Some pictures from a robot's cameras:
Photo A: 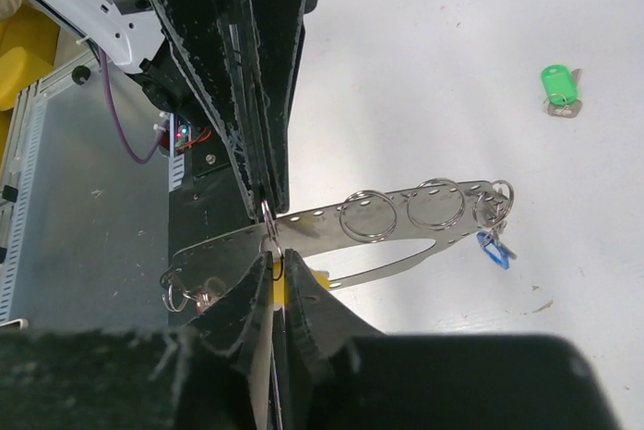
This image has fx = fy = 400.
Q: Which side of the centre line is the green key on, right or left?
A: right
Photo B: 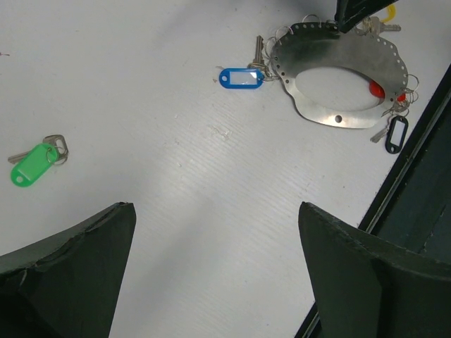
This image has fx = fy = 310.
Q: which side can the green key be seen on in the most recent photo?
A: left
